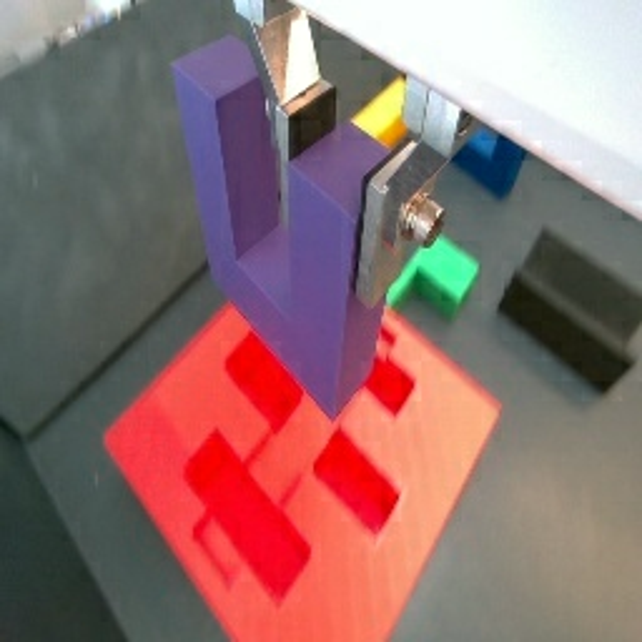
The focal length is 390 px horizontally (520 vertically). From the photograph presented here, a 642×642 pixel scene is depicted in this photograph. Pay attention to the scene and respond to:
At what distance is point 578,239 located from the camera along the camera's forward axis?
1.582 ft

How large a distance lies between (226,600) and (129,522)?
0.124 meters

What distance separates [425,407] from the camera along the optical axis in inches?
12.78

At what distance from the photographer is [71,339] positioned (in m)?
0.380

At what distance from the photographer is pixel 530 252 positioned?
17.63 inches

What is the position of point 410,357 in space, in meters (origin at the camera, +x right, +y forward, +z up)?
(0.085, 0.345, -0.022)

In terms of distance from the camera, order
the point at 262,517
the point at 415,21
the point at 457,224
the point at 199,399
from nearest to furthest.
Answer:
the point at 415,21, the point at 262,517, the point at 199,399, the point at 457,224

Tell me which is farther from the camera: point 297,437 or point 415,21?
point 297,437

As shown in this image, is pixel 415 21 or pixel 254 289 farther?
pixel 254 289

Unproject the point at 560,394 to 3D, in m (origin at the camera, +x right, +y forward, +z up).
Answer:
(0.247, 0.390, -0.054)

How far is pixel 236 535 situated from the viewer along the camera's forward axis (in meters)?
0.300

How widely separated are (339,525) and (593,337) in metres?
0.276

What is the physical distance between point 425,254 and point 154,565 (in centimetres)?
34.5

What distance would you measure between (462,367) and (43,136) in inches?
17.21

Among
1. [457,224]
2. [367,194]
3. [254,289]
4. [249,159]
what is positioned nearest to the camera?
[367,194]

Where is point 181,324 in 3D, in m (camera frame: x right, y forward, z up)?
(-0.142, 0.425, -0.001)

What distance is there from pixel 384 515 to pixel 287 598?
10.1 centimetres

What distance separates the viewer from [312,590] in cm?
26.6

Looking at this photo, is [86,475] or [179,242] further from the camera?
[179,242]

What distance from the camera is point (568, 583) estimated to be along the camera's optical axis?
31.6cm

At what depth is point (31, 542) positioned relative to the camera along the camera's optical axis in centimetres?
29.0

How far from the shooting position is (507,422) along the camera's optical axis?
14.83 inches

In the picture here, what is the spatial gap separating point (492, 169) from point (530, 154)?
0.098 meters
